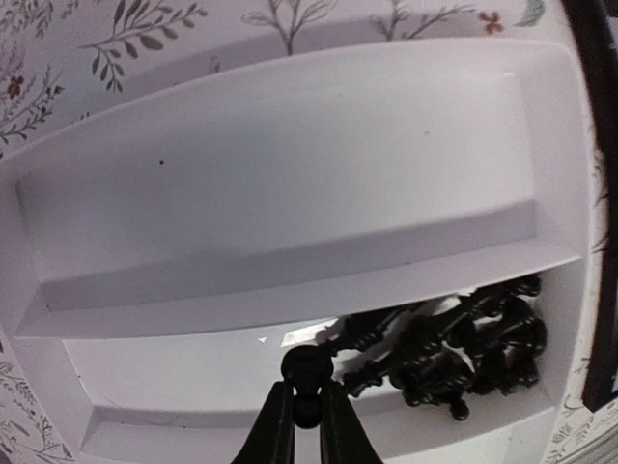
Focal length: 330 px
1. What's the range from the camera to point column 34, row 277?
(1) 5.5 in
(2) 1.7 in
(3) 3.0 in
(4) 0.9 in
1
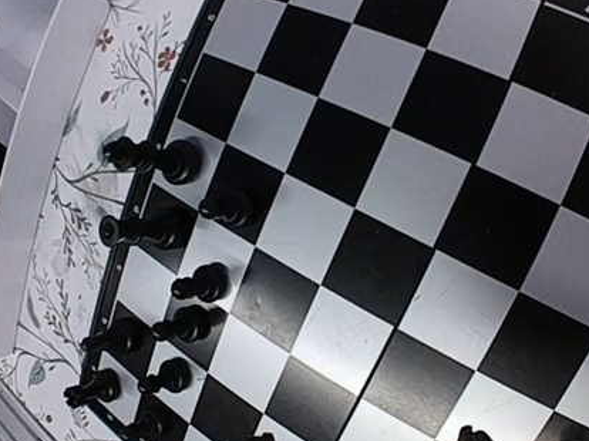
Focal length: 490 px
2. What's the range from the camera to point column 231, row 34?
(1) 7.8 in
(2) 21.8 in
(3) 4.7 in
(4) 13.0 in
1
